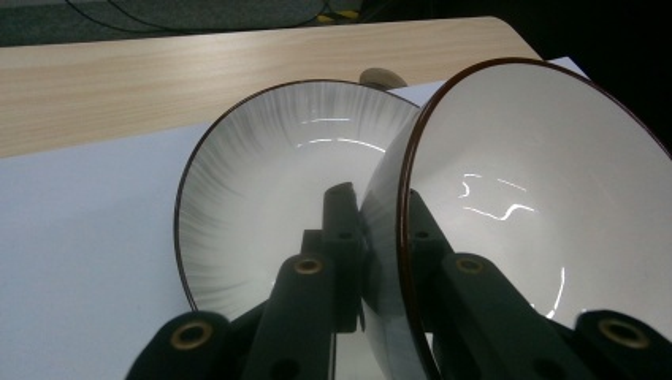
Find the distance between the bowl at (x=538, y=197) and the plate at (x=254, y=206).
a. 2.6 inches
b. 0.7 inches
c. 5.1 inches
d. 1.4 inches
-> c. 5.1 inches
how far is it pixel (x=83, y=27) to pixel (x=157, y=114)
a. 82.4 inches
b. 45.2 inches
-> b. 45.2 inches
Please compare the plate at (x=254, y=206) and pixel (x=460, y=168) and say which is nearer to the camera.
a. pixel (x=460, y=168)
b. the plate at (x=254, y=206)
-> a. pixel (x=460, y=168)
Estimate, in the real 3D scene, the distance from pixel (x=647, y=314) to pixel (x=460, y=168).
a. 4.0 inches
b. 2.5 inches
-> b. 2.5 inches
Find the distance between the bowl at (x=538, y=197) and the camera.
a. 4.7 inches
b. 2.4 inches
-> a. 4.7 inches
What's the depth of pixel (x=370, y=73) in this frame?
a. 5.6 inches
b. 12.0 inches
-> b. 12.0 inches
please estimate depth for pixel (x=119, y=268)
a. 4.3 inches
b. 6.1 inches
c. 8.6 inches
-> b. 6.1 inches
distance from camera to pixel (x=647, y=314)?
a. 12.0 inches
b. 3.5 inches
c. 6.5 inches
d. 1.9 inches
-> b. 3.5 inches
